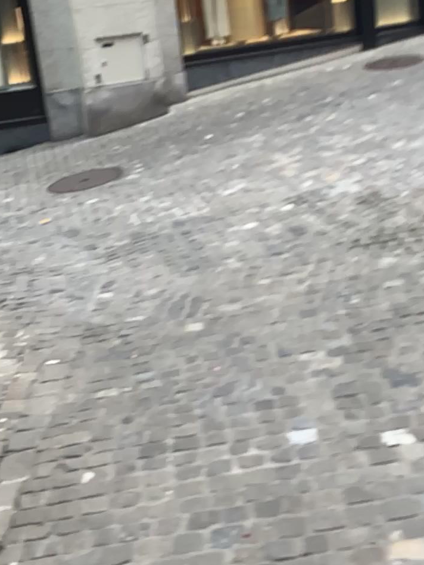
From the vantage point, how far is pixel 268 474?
3.03m

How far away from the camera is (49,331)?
4749 millimetres

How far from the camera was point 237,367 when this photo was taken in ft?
12.8

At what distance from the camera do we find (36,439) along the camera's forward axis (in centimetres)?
363

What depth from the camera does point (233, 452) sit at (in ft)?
10.6

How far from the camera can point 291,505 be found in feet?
9.29

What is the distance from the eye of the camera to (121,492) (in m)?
3.13

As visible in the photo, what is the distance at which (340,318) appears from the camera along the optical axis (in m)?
4.15
